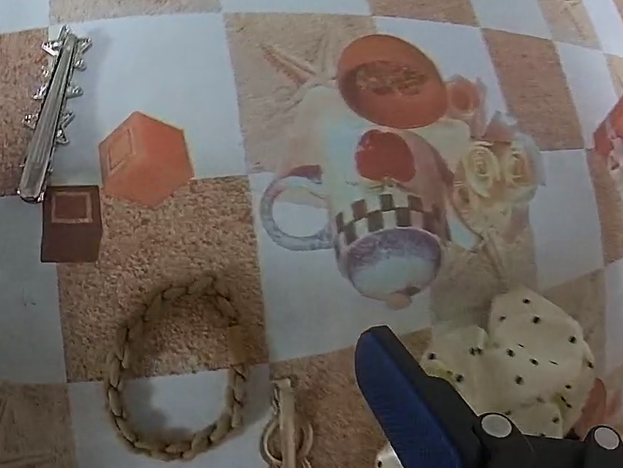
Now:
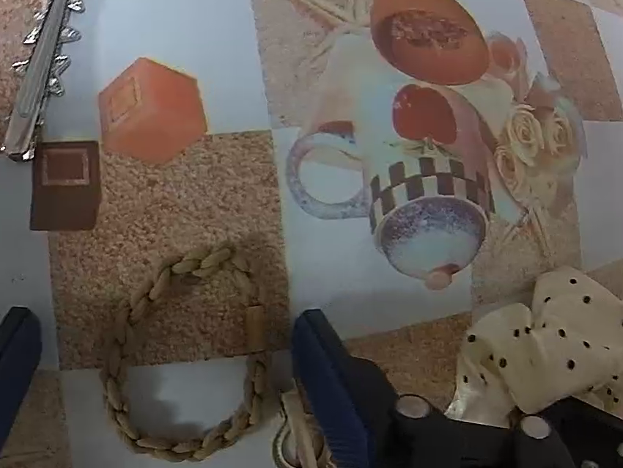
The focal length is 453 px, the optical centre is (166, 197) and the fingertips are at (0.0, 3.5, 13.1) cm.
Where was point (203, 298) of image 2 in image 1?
[190, 319]
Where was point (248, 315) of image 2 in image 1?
[229, 333]
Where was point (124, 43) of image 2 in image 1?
[120, 98]
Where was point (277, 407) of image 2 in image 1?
[259, 412]
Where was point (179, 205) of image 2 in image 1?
[169, 240]
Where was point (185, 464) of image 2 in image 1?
[176, 463]
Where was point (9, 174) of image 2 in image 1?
[21, 213]
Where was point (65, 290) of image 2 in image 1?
[71, 313]
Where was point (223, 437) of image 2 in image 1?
[209, 439]
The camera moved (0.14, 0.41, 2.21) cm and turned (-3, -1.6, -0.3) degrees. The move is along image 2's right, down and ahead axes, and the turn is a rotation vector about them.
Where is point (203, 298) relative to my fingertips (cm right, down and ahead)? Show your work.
Match in image 1: (190, 319)
Lens distortion: small
Without the rotation = (190, 319) rotated by (3, 1.6, 0.3) degrees = (202, 294)
Parallax in y = 294 - 298 = -4 px, too small to triangulate
Depth by eye ~ 12.3 cm
Right of the camera = (x - centre x) * depth / focal length = (203 - 166) * 12.3 / 453 = 1.0 cm
Down from the camera = (y - centre y) * depth / focal length = (298 - 197) * 12.3 / 453 = 2.7 cm
From the fingertips = (right, down, depth) - fingertips = (1.0, 2.7, 12.3) - (0.0, 3.5, 13.1) = (1.0, -0.8, -0.8) cm
Between the fingers? yes
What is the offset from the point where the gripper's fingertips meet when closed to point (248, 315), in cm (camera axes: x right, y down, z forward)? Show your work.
Match in image 1: (229, 333)
Lens distortion: small
Without the rotation = (229, 333) rotated by (3, 1.6, 0.3) degrees = (240, 308)
Parallax in x = 240 - 248 = -8 px, too small to triangulate
Depth by eye ~ 12.1 cm
Right of the camera = (x - centre x) * depth / focal length = (248 - 166) * 12.1 / 453 = 2.2 cm
Down from the camera = (y - centre y) * depth / focal length = (315 - 197) * 12.1 / 453 = 3.2 cm
From the fingertips = (right, down, depth) - fingertips = (2.2, 3.2, 12.1) - (0.0, 3.5, 13.1) = (2.2, -0.3, -1.0) cm
Between the fingers? maybe
